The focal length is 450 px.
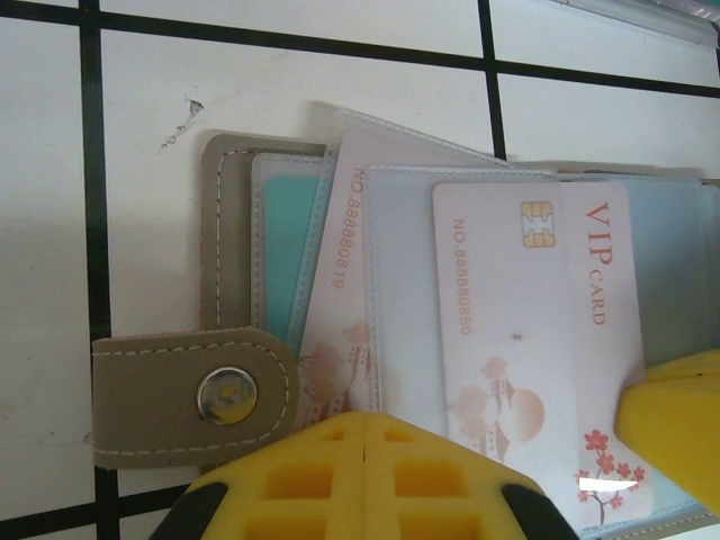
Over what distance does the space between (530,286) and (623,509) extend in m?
0.06

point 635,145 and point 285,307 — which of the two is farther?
point 635,145

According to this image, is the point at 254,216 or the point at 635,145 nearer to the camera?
the point at 254,216

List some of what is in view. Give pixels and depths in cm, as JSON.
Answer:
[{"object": "bench", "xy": [146, 101], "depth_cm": 9.5}, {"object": "card holder", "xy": [231, 236], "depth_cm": 9.6}]

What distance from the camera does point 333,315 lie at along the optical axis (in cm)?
9.2

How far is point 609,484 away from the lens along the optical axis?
0.366 feet

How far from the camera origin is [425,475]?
72mm

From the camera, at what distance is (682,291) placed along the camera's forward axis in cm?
12.6

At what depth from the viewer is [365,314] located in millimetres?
94

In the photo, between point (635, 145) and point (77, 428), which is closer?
point (77, 428)

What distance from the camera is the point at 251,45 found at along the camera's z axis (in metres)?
0.10

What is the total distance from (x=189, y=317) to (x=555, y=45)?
0.13 meters

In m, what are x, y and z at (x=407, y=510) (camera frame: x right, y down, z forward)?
(0.007, 0.031, 0.058)

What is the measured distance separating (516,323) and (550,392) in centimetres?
1.9

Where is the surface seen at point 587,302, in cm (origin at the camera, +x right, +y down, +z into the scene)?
(5.8, 0.7, 11.2)

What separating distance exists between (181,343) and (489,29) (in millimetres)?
117

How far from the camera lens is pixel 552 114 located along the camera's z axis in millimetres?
131

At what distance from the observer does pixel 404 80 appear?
115mm
